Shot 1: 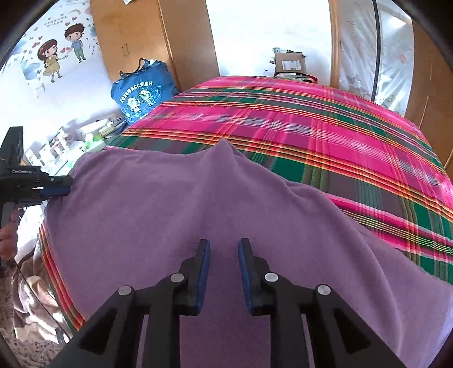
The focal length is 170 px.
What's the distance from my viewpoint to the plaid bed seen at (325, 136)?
about 8.3 in
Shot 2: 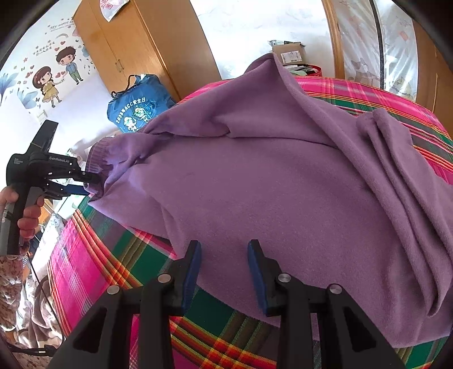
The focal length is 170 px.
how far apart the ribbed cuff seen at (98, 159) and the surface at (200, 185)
about 8.2 in
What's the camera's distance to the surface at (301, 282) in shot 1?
about 3.6 in
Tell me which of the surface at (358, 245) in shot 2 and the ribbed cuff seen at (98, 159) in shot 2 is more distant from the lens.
the ribbed cuff seen at (98, 159) in shot 2
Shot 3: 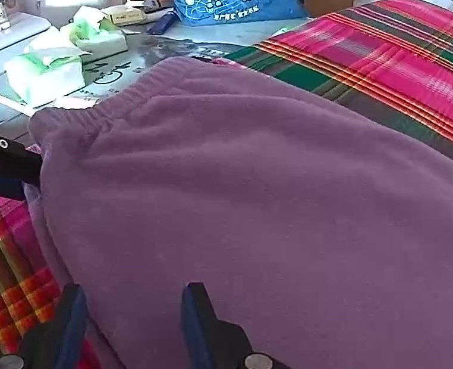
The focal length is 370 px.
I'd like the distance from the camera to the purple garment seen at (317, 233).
about 6.0 in
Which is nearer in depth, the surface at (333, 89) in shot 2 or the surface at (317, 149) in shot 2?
the surface at (317, 149) in shot 2
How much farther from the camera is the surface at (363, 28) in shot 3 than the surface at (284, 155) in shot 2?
8.3 in
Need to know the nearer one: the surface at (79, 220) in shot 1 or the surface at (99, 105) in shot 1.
the surface at (79, 220) in shot 1
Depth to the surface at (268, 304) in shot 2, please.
about 2.5 in
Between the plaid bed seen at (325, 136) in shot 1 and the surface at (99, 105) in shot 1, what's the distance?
about 70.2 in
